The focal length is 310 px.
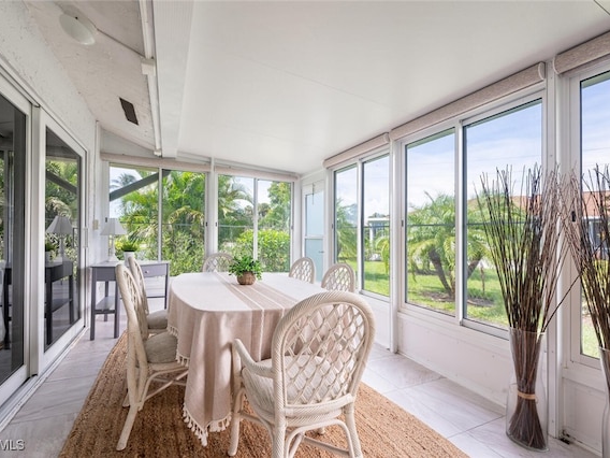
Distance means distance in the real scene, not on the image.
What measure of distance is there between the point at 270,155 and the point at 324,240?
1488 mm

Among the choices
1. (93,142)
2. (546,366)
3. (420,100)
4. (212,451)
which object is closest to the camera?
(212,451)

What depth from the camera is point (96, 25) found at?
6.76 feet

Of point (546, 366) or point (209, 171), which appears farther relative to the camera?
point (209, 171)

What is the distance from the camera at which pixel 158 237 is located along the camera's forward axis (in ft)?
14.8

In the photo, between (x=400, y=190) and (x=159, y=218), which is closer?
(x=400, y=190)

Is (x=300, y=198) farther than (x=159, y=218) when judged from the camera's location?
Yes

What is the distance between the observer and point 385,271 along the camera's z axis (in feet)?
11.6

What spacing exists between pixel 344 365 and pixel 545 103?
2.05 metres

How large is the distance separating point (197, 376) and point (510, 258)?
74.1 inches

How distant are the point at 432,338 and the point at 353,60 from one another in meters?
2.33

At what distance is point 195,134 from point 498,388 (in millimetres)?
3921

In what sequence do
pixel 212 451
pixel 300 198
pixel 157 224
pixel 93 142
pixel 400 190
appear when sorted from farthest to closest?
pixel 300 198, pixel 157 224, pixel 93 142, pixel 400 190, pixel 212 451

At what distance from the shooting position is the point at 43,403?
1.99 meters

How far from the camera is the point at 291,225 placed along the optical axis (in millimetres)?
5553

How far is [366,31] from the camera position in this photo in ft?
5.90

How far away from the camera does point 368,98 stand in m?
2.60

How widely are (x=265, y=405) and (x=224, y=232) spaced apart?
154 inches

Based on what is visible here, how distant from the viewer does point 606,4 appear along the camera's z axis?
5.01ft

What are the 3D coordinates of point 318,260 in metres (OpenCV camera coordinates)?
(0.21, 0.52, 5.07)

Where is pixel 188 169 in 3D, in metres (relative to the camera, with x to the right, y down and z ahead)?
(-1.78, -0.91, 4.68)

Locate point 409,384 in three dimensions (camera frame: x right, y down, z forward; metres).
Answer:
(0.82, 1.23, 2.49)

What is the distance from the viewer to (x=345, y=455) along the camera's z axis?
4.54ft
